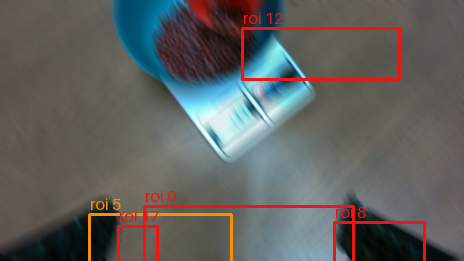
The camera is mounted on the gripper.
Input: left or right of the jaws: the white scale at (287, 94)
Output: Right.
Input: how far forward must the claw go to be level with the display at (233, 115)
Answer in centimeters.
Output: 21.0 centimetres.
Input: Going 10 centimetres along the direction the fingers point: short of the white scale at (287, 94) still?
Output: Yes.
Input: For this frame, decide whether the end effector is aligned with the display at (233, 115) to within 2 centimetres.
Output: No.
